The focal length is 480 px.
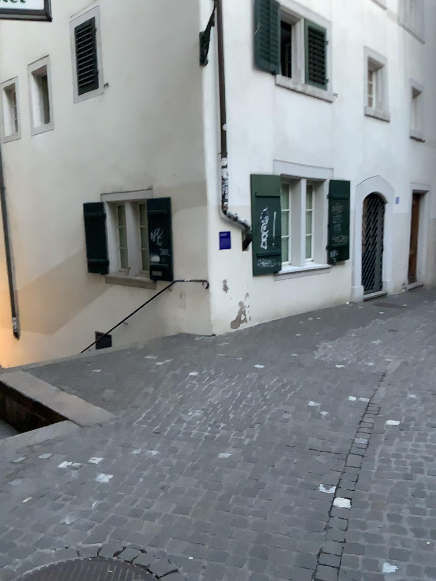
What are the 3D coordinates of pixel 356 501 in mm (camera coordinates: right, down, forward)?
(806, 1258, 2799)

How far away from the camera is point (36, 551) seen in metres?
2.26

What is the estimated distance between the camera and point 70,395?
15.9 ft

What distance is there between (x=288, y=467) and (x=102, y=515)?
4.13ft

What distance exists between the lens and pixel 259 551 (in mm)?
2322

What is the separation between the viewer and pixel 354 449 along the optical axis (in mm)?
3523

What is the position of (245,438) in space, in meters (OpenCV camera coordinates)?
(0.22, 1.18, 3.71)

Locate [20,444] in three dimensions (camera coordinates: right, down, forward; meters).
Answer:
(-1.52, 1.24, 3.73)

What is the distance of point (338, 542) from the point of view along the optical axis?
2400 millimetres

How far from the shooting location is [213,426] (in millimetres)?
3938

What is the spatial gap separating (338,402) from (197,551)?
8.36 ft

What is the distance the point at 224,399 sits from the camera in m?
4.59

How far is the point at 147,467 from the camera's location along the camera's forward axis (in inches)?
127

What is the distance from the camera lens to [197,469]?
318 centimetres
